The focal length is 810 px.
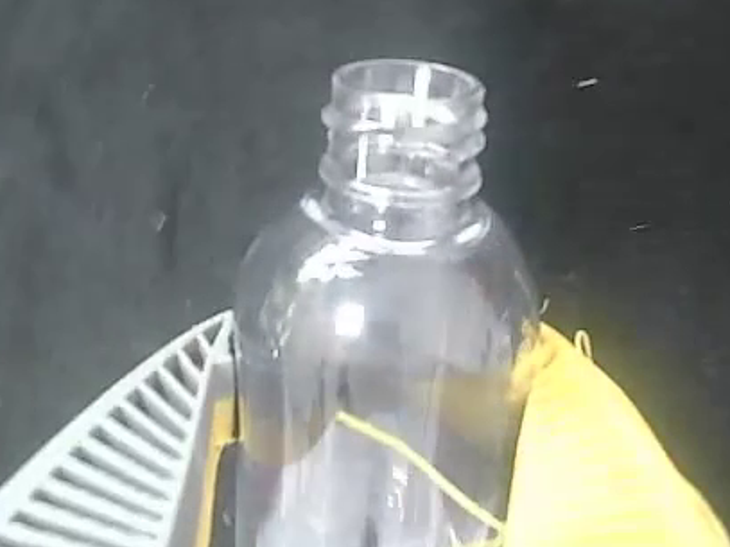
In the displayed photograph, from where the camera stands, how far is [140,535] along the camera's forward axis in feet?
0.29

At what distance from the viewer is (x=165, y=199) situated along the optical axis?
15.2cm

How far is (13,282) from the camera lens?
0.536 feet

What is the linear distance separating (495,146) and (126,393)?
7.3 centimetres

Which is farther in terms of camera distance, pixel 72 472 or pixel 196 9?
pixel 196 9

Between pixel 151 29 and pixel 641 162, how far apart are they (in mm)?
88

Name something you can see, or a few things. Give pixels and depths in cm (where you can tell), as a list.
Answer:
- clear uncapped bottle (375, 255)
- black tabletop (22, 20): 14.6 cm

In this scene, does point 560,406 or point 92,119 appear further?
point 92,119

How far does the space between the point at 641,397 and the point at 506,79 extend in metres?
0.07

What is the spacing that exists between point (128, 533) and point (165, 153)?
0.258ft

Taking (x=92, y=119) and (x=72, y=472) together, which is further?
(x=92, y=119)

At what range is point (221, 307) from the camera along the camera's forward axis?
0.16 meters

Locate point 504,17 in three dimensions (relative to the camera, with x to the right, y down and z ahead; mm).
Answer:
(23, -42, 132)

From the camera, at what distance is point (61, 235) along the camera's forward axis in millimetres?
158

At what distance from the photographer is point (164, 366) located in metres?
0.11

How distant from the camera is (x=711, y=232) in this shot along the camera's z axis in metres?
0.14

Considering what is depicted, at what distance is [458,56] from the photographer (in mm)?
135

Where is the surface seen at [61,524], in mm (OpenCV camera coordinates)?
(-32, 26, 88)
